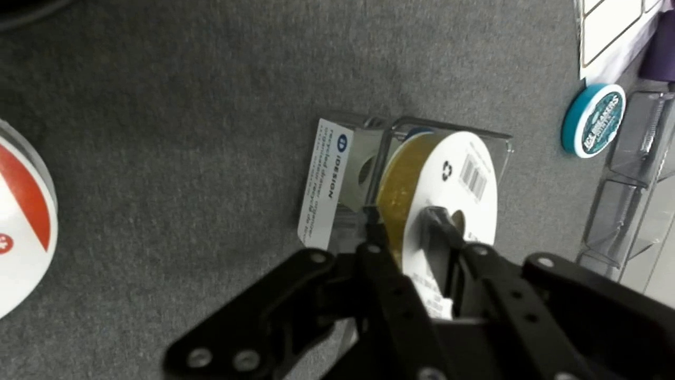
Question: Compare the white label near (323, 184) with pixel (56, 101): which one is closer to the camera? Answer in a sentence.
Answer: Out of the white label near (323, 184) and pixel (56, 101), closest to the camera is pixel (56, 101).

Question: What distance is pixel (567, 195) from the camera at? Roughly is fine. Answer in a sentence.
Answer: The estimated depth of pixel (567, 195) from the camera is 46cm.

Question: Taking depth into account, what's the distance between pixel (534, 302) and pixel (469, 148)? Roughly is fine. Answer in a sentence.
Answer: As the crow flies, pixel (534, 302) to pixel (469, 148) is 10cm.

Question: Please tell me the depth of pixel (377, 294) as seen from the camera. Roughly is fine. Answer in a sentence.
Answer: In this image, the depth of pixel (377, 294) is roughly 10cm.

Question: Where along the depth axis is pixel (495, 272), counting from the camera? Roughly is fine. Answer in a sentence.
Answer: From the viewpoint of this photo, pixel (495, 272) is 11cm away.

Question: Tell me the distance from the camera to pixel (559, 138). Roughly is fine. Answer in a sentence.
Answer: The range from the camera to pixel (559, 138) is 41cm.

Question: Say which is nearer to the lens: pixel (469, 148) or pixel (534, 302). Answer in a sentence.
Answer: Measured from the camera, the closer of pixel (469, 148) and pixel (534, 302) is pixel (534, 302).

Question: What is the distance between the white label near (323, 184) and pixel (567, 195), measured point to point? Roughly is fine. Answer in a sentence.
Answer: The straight-line distance between the white label near (323, 184) and pixel (567, 195) is 37cm.

